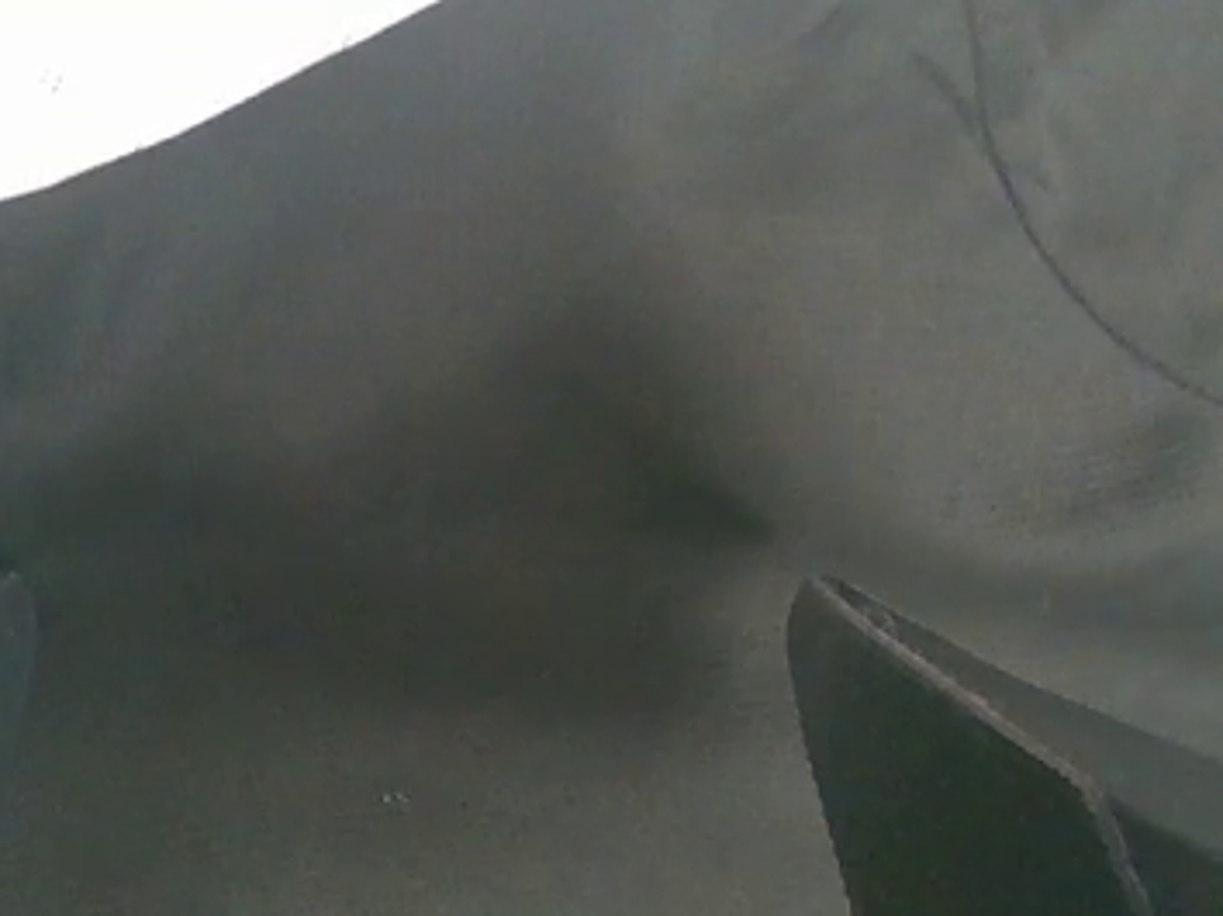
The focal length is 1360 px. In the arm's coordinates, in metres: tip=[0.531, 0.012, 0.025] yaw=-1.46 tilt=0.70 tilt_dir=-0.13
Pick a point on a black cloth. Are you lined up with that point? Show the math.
Black cloth: pixel (996, 212)
Going straight down, the gripper lands at: (381, 574)
Gap right in the image ≈ 0.079 m
Gap up in the image ≈ 0.042 m
Image right, in the arm's axes = (cos(yaw), sin(yaw)) = (cos(-1.46), sin(-1.46)) = (0.111, -0.994)
Image up, in the arm's axes = (-sin(yaw), cos(yaw)) = (0.994, 0.111)
Move = gap right × image right + gap up × image up = 0.079 × (0.111, -0.994) + 0.042 × (0.994, 0.111) = (0.051, -0.074) m
Target = tip + move = (0.531, 0.012) + (0.051, -0.074) = (0.582, -0.062) m
Length of the move = √(0.051² + (-0.074)²) = 0.090 m
Lined up (within 0.02 m)? 0.090 ≥ 0.02, so no
